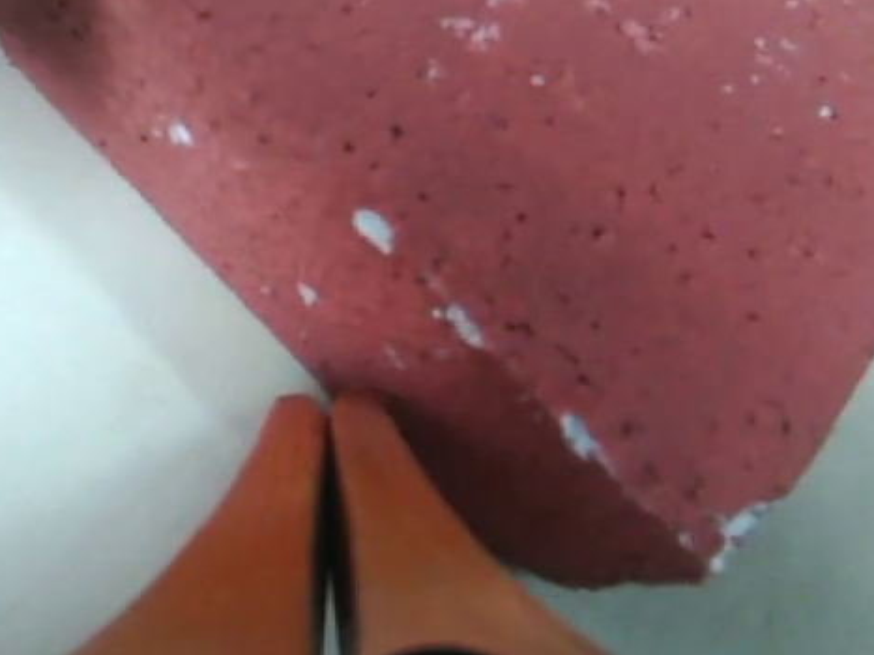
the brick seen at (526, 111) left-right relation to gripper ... Right.
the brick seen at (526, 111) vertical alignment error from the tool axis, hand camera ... Up by 0.05 metres.
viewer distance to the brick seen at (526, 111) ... 0.11 metres.
